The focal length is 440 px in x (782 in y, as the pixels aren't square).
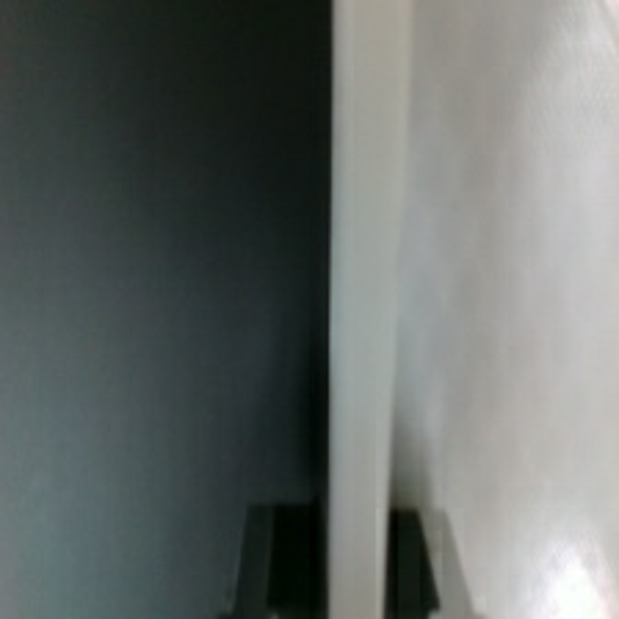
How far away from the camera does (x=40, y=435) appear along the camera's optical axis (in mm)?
94

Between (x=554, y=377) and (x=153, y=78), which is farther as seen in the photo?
(x=554, y=377)

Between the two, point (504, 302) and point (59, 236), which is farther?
point (504, 302)

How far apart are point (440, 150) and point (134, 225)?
0.066 m

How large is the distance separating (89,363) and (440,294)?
7.9cm

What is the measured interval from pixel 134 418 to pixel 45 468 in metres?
0.022

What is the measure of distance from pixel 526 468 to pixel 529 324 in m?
0.021

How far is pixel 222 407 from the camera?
0.315ft

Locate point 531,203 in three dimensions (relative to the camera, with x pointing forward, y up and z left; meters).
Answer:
(0.101, 0.013, -0.050)

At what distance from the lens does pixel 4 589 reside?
0.105 meters

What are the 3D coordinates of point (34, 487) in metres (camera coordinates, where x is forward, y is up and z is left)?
(0.097, -0.023, 0.062)

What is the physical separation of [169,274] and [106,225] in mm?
13

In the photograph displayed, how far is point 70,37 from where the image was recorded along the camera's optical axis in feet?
0.254

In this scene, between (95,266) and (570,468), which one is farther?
(570,468)

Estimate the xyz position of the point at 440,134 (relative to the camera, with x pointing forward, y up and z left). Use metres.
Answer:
(0.099, 0.022, -0.029)

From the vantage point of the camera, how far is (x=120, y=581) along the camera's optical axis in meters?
0.102

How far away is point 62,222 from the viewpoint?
84 mm

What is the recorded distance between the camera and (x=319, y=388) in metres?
0.103

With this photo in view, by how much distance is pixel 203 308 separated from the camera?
3.57 inches

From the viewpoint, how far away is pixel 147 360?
90 millimetres

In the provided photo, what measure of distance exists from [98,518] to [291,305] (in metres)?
0.051
